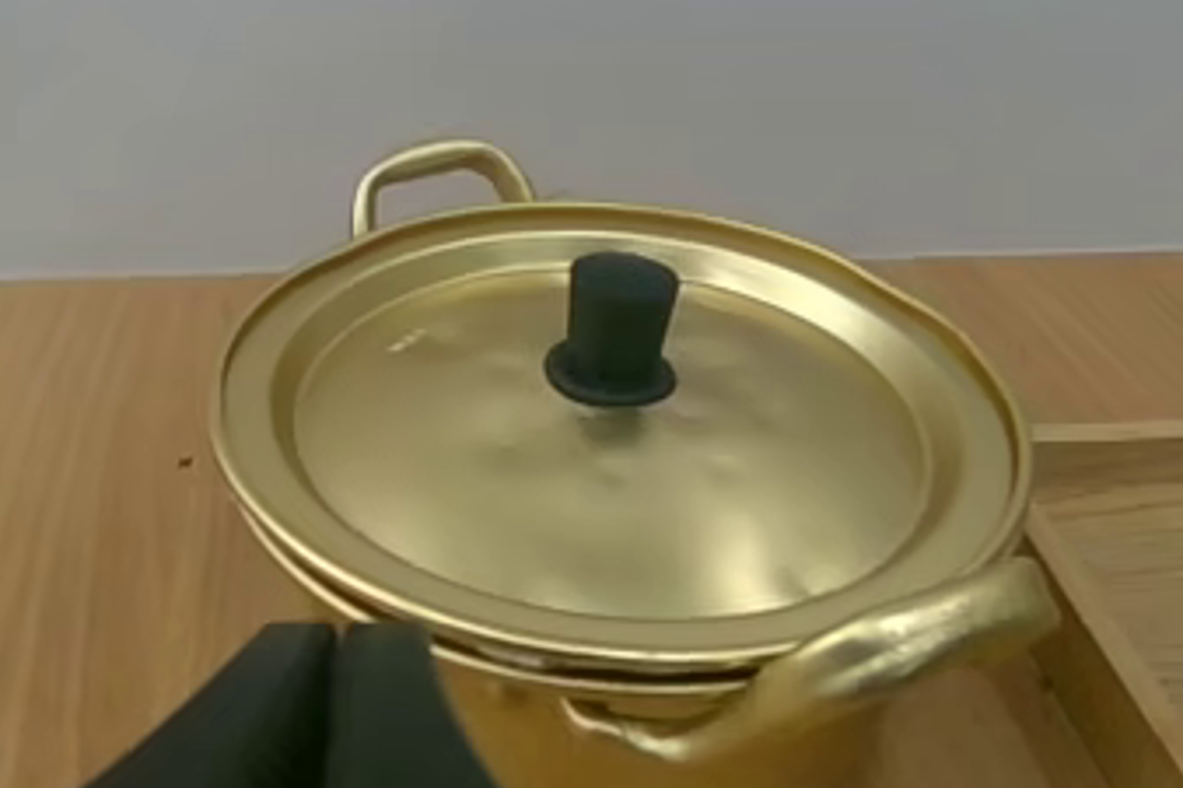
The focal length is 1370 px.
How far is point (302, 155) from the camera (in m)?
0.473
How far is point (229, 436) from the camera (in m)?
0.274
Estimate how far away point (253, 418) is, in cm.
27.8
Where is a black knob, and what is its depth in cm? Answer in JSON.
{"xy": [610, 362], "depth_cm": 27.8}
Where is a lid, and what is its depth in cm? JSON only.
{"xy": [572, 432], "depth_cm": 27.1}
